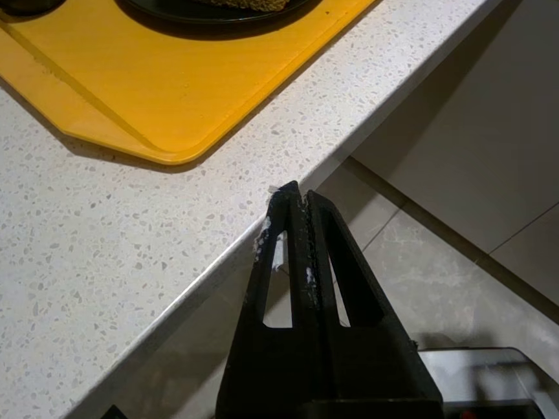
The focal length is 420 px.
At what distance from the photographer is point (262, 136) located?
29.3 centimetres

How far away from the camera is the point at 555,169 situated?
0.744 metres

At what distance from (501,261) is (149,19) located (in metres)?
0.977

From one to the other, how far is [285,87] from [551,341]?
1.076 metres

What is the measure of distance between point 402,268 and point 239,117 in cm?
94.2

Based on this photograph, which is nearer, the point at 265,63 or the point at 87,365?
the point at 87,365

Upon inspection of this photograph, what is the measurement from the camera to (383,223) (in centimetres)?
118.5

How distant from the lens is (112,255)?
0.252 m

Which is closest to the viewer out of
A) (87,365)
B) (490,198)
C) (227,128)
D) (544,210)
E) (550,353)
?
(87,365)

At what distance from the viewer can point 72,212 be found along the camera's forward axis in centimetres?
26.4

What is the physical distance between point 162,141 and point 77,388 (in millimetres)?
160

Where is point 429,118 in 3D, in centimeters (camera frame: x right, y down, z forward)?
(30.0, -18.3, 86.6)

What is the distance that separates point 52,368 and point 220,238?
0.382ft

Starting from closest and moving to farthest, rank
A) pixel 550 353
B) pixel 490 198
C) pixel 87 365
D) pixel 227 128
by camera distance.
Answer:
pixel 87 365, pixel 227 128, pixel 490 198, pixel 550 353

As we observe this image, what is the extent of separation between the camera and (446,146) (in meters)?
0.887

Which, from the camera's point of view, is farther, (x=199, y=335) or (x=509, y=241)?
(x=199, y=335)

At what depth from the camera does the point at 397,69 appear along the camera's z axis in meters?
0.322

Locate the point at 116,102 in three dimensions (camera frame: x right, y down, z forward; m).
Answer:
(-0.117, -0.077, 0.300)

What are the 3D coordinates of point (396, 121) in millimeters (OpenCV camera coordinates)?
(253, -191, 936)

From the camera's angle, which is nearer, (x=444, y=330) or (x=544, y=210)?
(x=544, y=210)

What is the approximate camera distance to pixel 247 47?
0.326m

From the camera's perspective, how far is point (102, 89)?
0.305 meters

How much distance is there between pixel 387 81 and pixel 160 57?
0.558 feet
